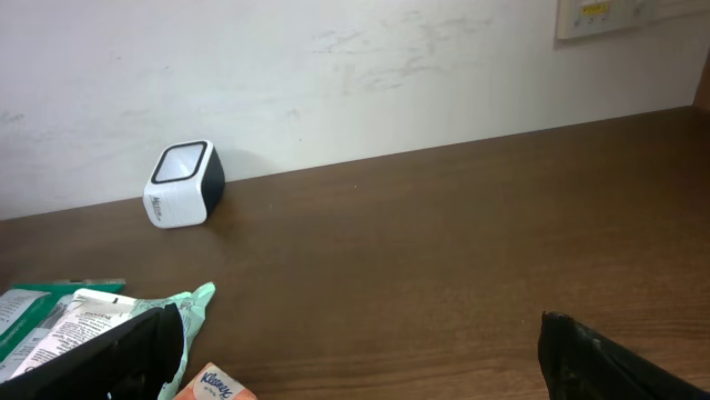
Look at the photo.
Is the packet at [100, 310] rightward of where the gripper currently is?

Nope.

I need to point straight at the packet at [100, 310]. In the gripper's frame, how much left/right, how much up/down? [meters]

0.24 meters left / 0.16 meters down.

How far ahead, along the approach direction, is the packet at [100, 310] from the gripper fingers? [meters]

Approximately 0.19 meters.

